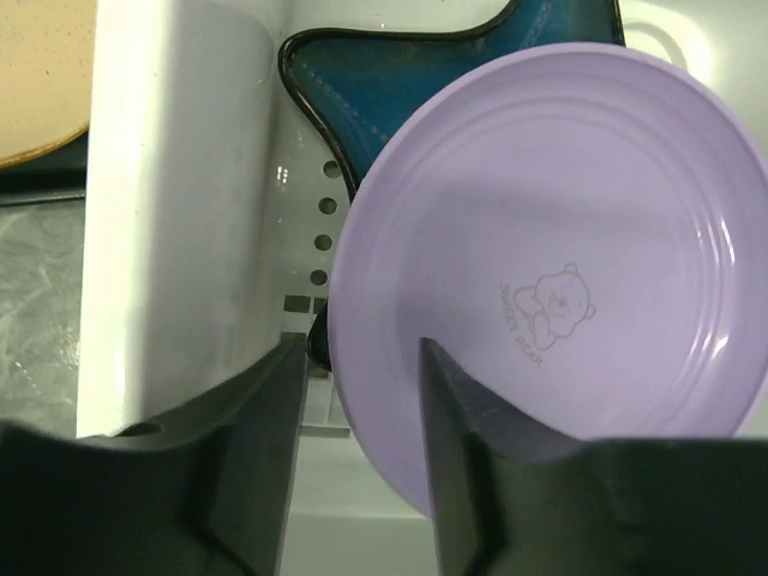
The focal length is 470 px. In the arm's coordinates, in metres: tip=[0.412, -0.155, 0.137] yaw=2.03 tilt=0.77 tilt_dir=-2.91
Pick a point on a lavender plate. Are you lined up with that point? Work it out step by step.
Lavender plate: pixel (558, 222)
Where the gripper would land if lowered straight down: (352, 330)
Error right in the picture ≈ 0.089 m
Error up in the picture ≈ 0.041 m
Picture right, in the arm's axes = (cos(yaw), sin(yaw)) = (cos(2.03), sin(2.03)) = (-0.443, 0.896)
Picture up, in the arm's axes = (-sin(yaw), cos(yaw)) = (-0.896, -0.443)
Move = error right × picture right + error up × picture up = 0.089 × (-0.443, 0.896) + 0.041 × (-0.896, -0.443) = (-0.076, 0.062) m
New position = tip + move = (0.412, -0.155) + (-0.076, 0.062) = (0.336, -0.093) m
Length of the move = √((-0.076)² + 0.062²) = 0.098 m
Lined up (within 0.02 m)? 0.098 ≥ 0.02, so no
